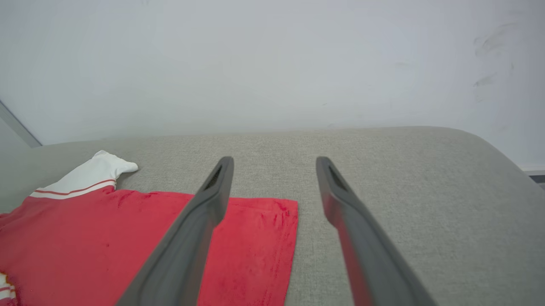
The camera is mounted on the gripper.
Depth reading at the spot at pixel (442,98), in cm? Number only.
49.5
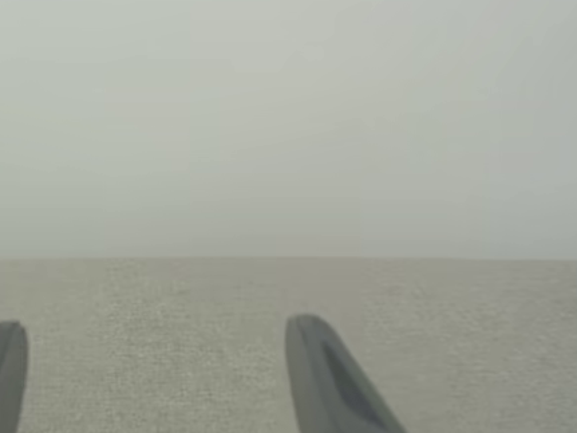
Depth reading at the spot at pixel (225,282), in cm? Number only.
42.1
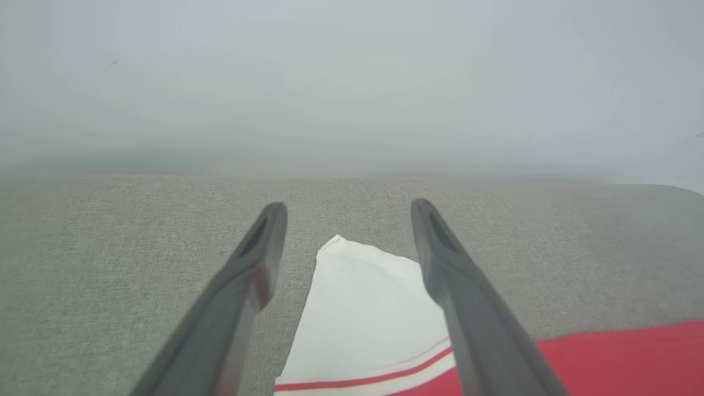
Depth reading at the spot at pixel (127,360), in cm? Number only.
20.9
